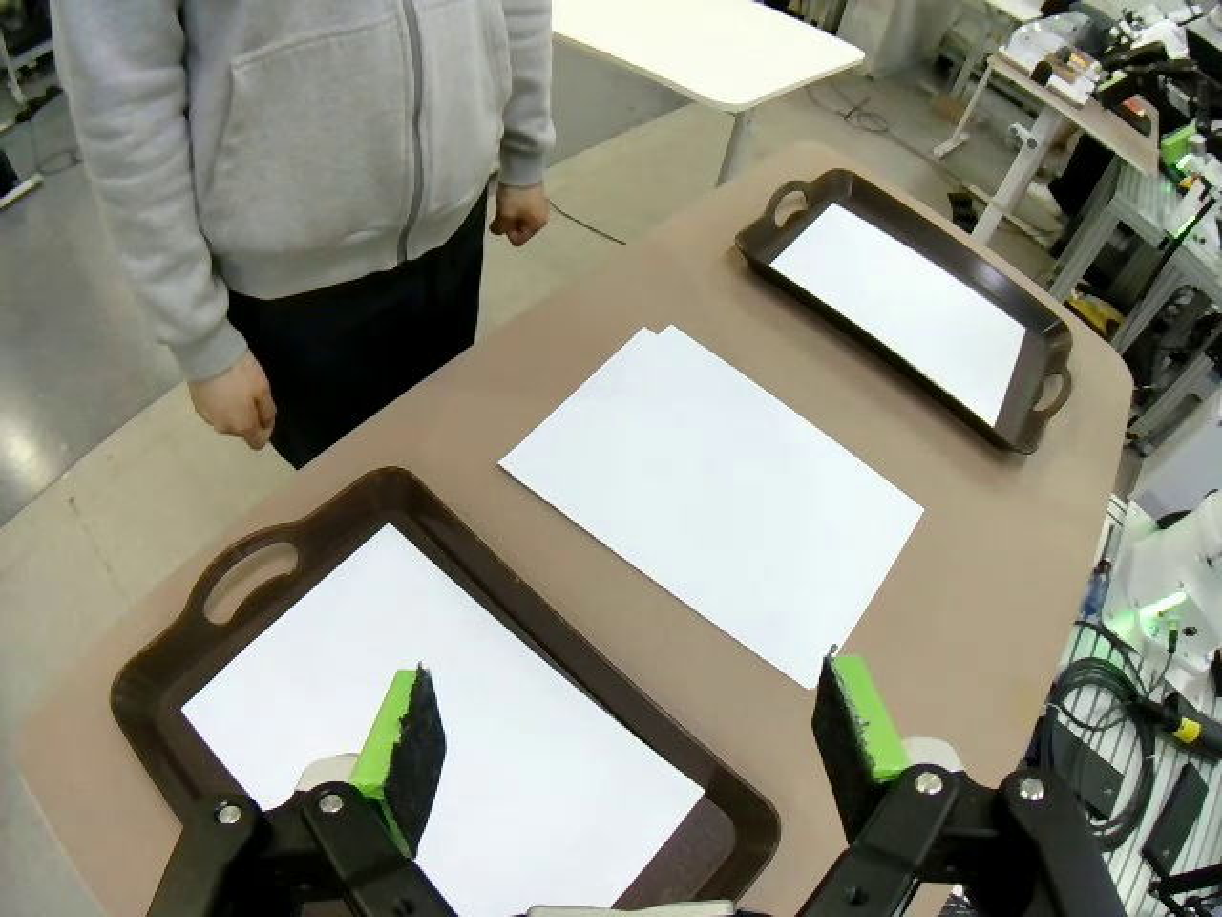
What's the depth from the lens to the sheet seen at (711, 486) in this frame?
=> Around 56.2 cm.
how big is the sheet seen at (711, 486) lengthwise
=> close to 30.4 cm
